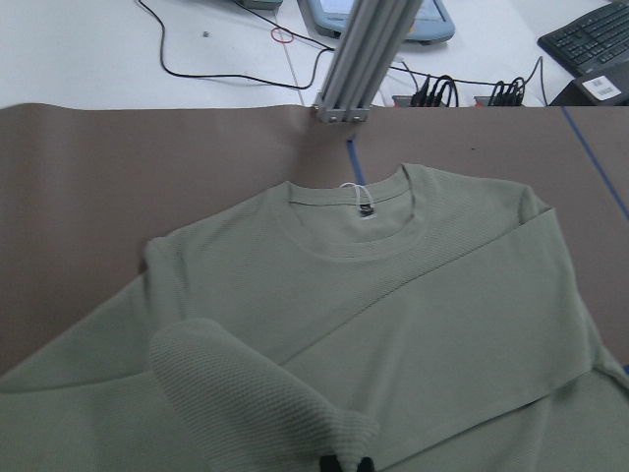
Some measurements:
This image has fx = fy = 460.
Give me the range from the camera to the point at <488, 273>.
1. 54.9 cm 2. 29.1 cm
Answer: 1. 54.9 cm
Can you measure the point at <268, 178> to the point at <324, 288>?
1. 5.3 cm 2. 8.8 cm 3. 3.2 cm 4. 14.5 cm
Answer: 4. 14.5 cm
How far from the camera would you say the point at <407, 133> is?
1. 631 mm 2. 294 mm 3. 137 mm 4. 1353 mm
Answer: 1. 631 mm
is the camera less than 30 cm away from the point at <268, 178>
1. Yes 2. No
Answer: 2. No
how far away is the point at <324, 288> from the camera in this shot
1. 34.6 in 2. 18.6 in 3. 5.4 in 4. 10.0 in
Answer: 2. 18.6 in
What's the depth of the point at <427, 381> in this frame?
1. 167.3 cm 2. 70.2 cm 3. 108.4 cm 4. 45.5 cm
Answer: 4. 45.5 cm
